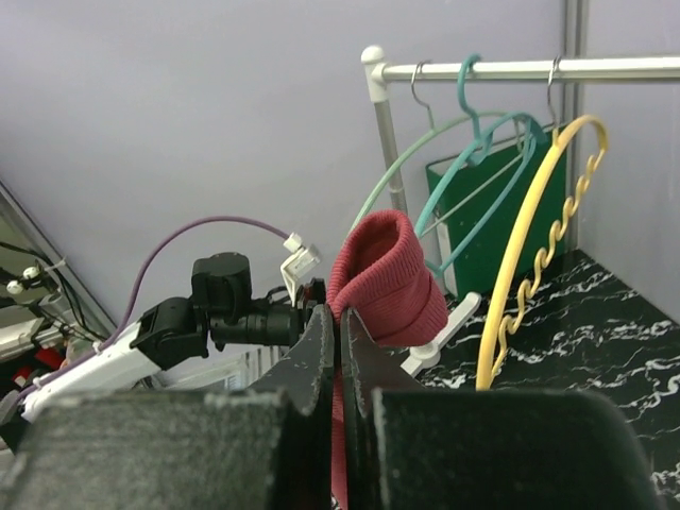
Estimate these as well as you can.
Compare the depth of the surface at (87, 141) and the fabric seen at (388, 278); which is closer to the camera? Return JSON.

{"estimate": "fabric seen at (388, 278)"}

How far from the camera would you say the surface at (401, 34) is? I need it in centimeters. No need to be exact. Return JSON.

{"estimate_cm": 68}

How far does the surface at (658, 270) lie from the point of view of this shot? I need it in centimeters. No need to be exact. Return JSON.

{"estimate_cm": 75}

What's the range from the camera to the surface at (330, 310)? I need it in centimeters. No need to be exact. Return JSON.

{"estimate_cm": 14}

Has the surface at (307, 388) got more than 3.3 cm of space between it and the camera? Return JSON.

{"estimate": true}

